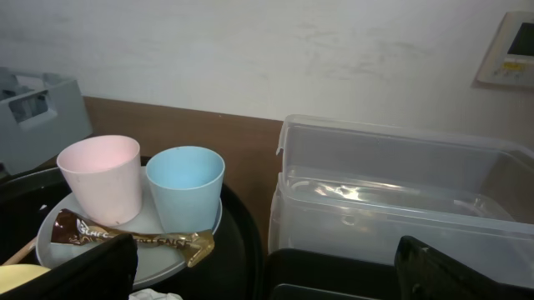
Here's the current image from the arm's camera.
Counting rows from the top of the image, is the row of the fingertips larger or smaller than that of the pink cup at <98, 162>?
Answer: larger
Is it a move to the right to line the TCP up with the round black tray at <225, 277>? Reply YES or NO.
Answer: NO
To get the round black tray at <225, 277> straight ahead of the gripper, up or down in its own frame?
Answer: down
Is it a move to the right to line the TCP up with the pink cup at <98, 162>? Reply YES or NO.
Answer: NO
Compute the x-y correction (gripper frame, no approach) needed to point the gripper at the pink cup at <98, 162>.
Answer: 19.1 centimetres to the left and 7.1 centimetres down
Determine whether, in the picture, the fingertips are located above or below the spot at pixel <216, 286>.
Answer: above
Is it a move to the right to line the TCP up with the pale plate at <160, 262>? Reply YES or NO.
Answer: NO
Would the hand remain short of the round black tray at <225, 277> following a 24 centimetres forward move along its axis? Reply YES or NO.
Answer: NO
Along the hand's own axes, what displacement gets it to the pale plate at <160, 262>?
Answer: 10.6 centimetres to the left, 14.7 centimetres down and 12.8 centimetres forward
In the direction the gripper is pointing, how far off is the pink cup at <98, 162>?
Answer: about 20.0 centimetres
